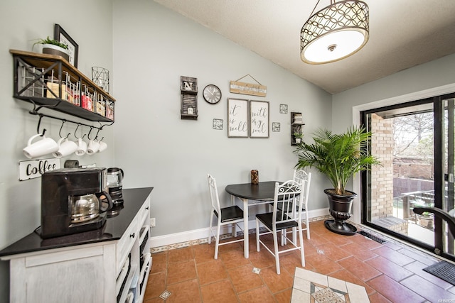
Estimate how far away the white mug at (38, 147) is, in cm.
89.1
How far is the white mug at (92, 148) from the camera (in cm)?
143.2
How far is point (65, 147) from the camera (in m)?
1.08
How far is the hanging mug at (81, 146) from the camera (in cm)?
126.2
